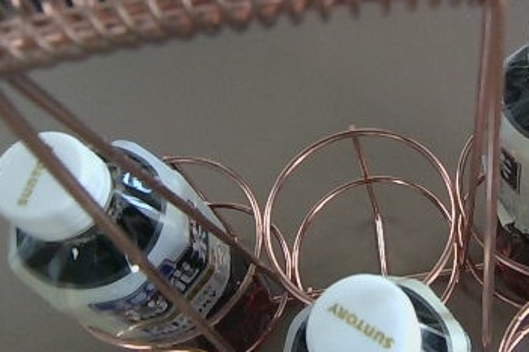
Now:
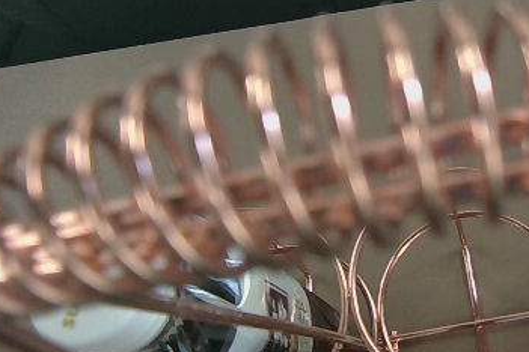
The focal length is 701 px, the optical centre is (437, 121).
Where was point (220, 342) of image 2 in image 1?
[146, 242]
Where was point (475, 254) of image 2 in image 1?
[386, 222]
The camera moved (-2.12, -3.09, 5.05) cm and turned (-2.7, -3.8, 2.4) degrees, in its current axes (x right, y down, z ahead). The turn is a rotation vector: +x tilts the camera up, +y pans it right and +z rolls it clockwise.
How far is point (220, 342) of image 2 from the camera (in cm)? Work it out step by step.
Same point in image 1: (146, 242)
Lens distortion: small
Without the rotation = (146, 242) rotated by (2.7, 3.8, -2.4) degrees = (205, 216)
Shift in y = 216 - 342 = -126 px
Pixels from centre = 216 - 121 = 95 px
Depth = (focal length × move down - pixels from centre × move ahead) / shift = (701 × (-3.09) - 95 × 5.05) / (-126) = (-2166.09 - 479.75) / (-126) = -2645.84 / (-126) = 21.0 cm
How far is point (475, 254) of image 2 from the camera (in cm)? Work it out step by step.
Same point in image 1: (386, 222)
Lens distortion: small
Without the rotation = (386, 222) rotated by (2.7, 3.8, -2.4) degrees = (436, 189)
Shift in y = 189 - 254 = -65 px
Pixels from centre = 189 - 121 = 68 px
Depth = (focal length × move down - pixels from centre × move ahead) / shift = (701 × (-3.09) - 68 × 5.05) / (-65) = (-2166.09 - 343.4) / (-65) = -2509.49 / (-65) = 38.6 cm
